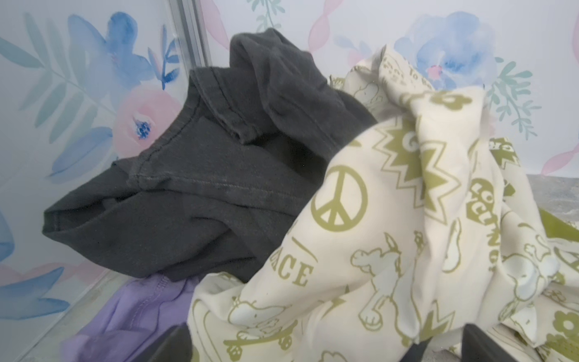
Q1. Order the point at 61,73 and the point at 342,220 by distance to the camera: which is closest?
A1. The point at 342,220.

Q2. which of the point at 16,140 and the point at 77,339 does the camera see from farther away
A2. The point at 16,140.

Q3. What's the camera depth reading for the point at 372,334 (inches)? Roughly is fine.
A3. ~4 inches.

